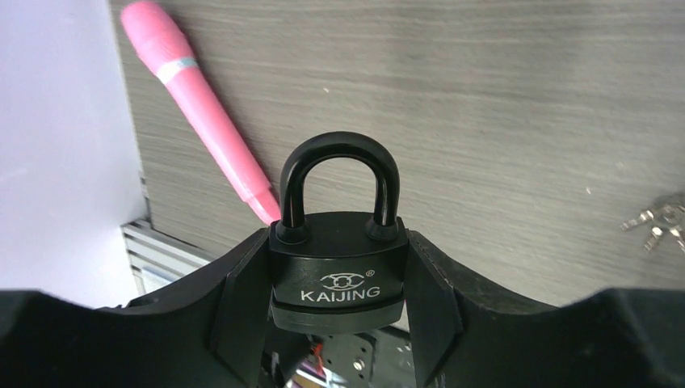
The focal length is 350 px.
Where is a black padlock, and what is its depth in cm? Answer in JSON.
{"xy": [338, 250], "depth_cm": 12.4}
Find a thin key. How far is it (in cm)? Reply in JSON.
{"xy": [653, 242], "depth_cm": 22.2}
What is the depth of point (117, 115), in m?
0.479
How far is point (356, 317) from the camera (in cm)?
13.4
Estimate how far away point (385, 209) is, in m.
0.126
